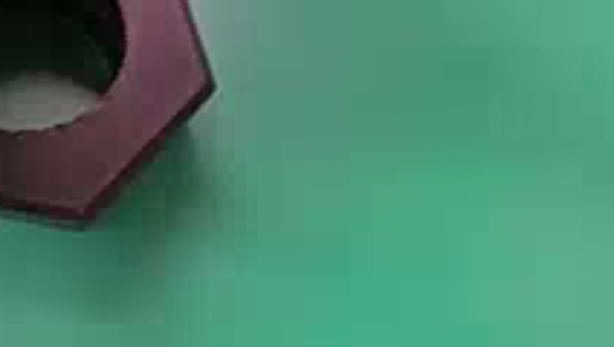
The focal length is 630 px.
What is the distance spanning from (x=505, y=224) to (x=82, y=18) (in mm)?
182

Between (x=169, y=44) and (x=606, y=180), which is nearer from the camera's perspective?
(x=169, y=44)

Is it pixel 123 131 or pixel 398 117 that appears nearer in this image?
pixel 123 131

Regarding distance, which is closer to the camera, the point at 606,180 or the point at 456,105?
the point at 456,105

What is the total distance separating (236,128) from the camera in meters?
0.23

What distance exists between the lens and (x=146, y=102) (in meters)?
0.17

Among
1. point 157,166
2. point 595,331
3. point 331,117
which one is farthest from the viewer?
point 595,331

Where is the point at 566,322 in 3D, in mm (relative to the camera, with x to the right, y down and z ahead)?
(117, 68, 270)

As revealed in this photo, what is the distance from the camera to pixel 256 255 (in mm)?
228

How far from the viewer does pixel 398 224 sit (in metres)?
0.25

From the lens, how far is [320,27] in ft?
0.81

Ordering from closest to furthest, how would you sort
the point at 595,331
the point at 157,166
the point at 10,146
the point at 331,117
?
the point at 10,146 → the point at 157,166 → the point at 331,117 → the point at 595,331

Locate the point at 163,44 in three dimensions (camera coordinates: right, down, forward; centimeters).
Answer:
(-3.8, -3.5, 17.7)

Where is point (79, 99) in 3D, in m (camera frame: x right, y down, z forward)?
(-0.073, -0.024, 0.212)

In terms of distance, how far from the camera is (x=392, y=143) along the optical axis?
0.827 feet

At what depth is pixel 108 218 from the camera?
0.21m

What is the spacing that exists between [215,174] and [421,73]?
9.7 centimetres

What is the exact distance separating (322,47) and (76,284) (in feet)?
0.41

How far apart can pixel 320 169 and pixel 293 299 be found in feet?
0.16

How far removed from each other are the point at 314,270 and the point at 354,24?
9.9 centimetres

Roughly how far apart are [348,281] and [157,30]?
116 mm

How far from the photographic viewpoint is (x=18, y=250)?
0.664ft

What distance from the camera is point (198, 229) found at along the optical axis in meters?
0.22
